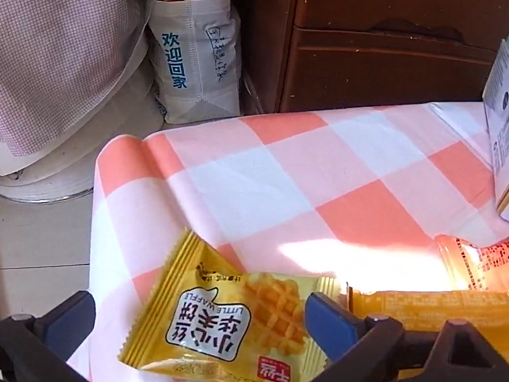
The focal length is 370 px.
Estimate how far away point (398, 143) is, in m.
0.240
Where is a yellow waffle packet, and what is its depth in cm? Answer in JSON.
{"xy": [229, 323], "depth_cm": 14.4}
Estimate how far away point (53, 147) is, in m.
0.517
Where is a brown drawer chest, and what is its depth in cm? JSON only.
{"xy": [377, 2], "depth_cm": 39.6}
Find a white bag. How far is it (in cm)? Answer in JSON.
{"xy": [194, 66], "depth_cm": 59.5}
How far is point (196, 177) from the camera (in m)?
0.218
